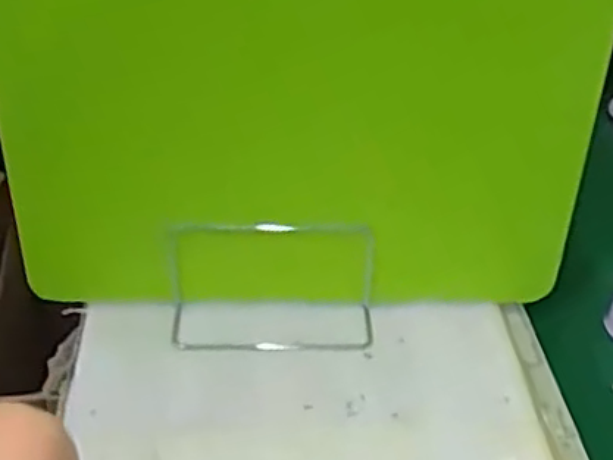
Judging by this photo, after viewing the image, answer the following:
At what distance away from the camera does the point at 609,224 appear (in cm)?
101.5

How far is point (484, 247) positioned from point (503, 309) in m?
0.085

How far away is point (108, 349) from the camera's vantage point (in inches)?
24.60

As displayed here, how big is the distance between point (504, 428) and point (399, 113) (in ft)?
0.752

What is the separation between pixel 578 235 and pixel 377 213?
1.359ft

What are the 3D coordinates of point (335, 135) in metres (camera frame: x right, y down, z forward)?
(0.021, -0.068, 0.626)

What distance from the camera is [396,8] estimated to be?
51.0 centimetres

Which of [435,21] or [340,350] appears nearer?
[435,21]

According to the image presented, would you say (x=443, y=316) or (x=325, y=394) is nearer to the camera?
(x=325, y=394)

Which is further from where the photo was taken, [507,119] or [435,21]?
[507,119]

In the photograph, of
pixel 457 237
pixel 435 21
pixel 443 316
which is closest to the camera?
pixel 435 21

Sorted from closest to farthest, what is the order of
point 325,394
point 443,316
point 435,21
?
point 435,21
point 325,394
point 443,316

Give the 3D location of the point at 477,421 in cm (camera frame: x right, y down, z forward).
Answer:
(11.3, 12.7, 57.0)

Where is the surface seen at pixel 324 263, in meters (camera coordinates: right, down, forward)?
(0.013, 0.025, 0.643)

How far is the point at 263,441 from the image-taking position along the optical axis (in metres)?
0.553

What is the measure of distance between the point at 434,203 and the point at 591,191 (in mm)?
414

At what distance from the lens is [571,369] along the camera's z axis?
96.6 centimetres

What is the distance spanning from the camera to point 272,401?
1.923ft

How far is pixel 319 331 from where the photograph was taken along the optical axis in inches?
25.52

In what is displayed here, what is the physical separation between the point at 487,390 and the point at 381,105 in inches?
8.28

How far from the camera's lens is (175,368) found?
24.27 inches

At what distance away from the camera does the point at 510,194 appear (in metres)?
0.704

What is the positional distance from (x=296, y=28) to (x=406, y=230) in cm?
26.8
